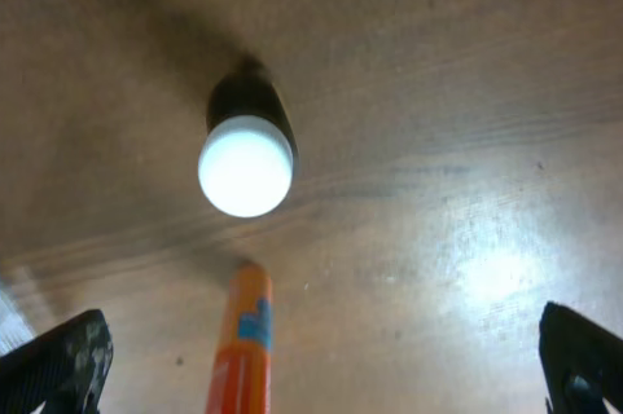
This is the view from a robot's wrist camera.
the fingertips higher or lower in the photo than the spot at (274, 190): Lower
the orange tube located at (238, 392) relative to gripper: Left by 2.9 cm / down by 8.3 cm / forward by 5.0 cm
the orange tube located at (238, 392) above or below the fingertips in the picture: Below
